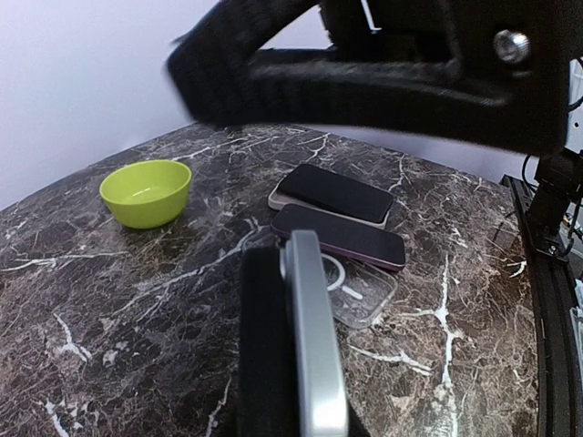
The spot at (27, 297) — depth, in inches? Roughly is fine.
The camera is 9 in from the spot at (27, 297).
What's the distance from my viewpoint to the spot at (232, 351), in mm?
Approximately 223 mm.
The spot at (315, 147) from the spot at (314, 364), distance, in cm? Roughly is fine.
They're about 57 cm apart.
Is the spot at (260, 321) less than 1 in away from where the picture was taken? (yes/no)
No.
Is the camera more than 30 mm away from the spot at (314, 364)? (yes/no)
Yes.
